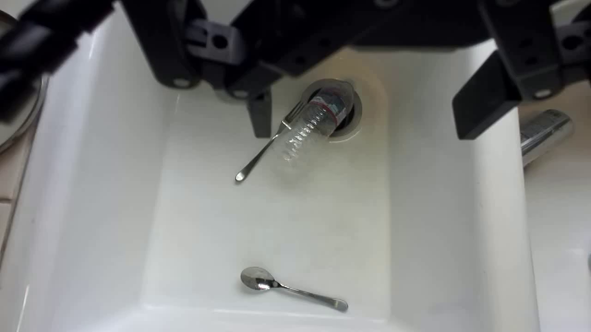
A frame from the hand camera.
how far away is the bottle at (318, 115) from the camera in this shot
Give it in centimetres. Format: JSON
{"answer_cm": 31.9}
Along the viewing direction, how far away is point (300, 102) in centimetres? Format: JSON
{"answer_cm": 33.2}
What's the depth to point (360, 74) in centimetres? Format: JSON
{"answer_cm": 35.6}
